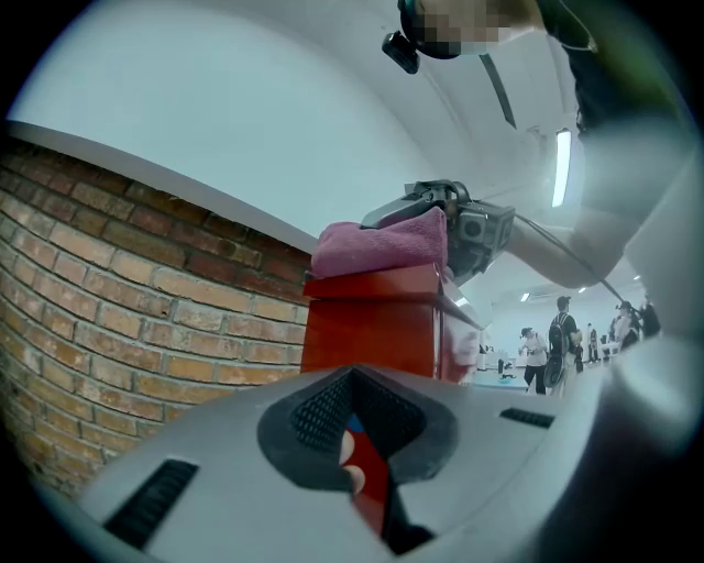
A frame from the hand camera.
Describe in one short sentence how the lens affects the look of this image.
The wide fisheye lens bends straight lines and leaves the corners dark.
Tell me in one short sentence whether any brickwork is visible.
Yes, there is brickwork on the left side of the view.
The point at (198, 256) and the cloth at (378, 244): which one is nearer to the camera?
the cloth at (378, 244)
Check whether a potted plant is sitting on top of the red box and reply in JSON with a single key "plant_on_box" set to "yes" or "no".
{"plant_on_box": "no"}
